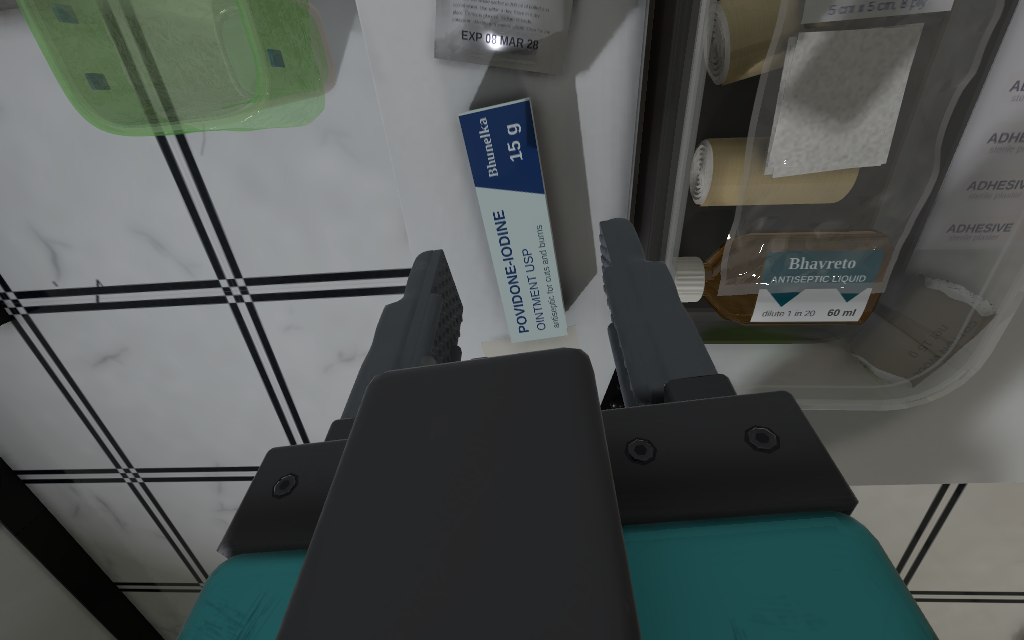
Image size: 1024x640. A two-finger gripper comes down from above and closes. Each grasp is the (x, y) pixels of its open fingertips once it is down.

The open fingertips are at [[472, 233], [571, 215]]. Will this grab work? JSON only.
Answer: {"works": true}

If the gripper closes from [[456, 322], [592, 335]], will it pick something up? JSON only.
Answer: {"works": false, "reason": "off_balance"}

